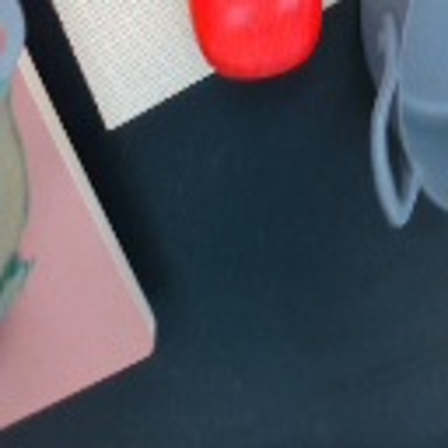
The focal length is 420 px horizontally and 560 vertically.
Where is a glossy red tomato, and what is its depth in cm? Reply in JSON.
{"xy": [243, 40], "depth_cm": 16.8}
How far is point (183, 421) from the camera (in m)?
0.313
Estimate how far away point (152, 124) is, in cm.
22.0
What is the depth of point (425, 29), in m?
0.200
